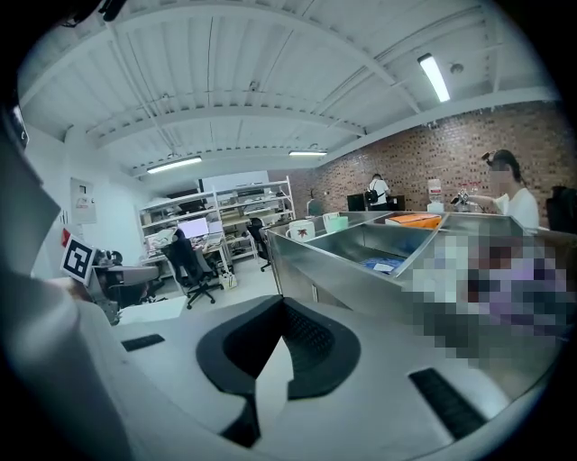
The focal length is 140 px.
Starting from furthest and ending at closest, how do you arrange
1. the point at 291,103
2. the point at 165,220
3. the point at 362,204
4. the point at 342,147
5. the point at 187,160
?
the point at 342,147, the point at 362,204, the point at 165,220, the point at 187,160, the point at 291,103

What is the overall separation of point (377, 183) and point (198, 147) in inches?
153.71

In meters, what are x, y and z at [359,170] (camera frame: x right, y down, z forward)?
(2.066, -1.598, 3.304)

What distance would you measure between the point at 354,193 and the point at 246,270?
3.546 meters

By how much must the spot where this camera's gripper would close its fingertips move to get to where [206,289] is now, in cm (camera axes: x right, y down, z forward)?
(-127.6, 95.1, 185.1)

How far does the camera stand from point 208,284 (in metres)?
2.306

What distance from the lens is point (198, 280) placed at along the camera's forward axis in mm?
1668

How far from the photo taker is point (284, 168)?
13.589 ft

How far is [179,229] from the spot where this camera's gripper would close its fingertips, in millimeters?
1983

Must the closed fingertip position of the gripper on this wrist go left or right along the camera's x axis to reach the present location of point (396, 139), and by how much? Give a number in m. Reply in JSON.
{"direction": "right", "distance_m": 2.482}

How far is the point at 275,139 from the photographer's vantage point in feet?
9.846

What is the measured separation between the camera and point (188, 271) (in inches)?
63.44

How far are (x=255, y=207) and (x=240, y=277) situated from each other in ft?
5.993

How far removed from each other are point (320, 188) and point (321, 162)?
3.131ft

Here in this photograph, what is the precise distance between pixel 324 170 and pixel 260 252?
3722 millimetres

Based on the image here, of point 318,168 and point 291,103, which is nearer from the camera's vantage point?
point 291,103

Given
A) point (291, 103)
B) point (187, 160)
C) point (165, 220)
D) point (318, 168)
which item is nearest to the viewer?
point (291, 103)

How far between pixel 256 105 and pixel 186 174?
2.589 metres

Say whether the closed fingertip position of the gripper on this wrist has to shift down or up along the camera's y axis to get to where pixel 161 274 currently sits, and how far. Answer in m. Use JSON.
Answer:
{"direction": "down", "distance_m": 1.047}

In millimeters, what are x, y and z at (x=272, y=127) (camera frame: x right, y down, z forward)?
(-236, -2118, 2460)

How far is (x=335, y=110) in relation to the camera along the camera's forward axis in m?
2.045

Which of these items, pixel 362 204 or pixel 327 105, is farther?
pixel 362 204

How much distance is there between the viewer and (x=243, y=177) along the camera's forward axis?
5.173 meters

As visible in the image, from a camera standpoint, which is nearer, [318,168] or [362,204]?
[362,204]

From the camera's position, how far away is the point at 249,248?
3.661 meters

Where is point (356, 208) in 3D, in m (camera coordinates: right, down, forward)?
(1.843, -0.515, 3.208)

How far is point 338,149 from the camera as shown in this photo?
362.8 cm
